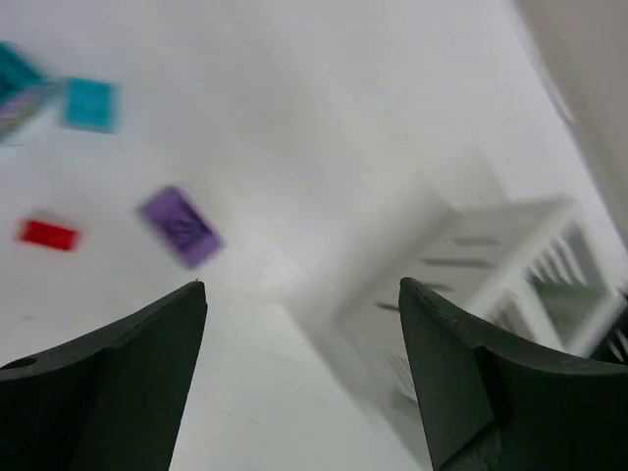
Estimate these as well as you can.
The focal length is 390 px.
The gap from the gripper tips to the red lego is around 21.9 cm.
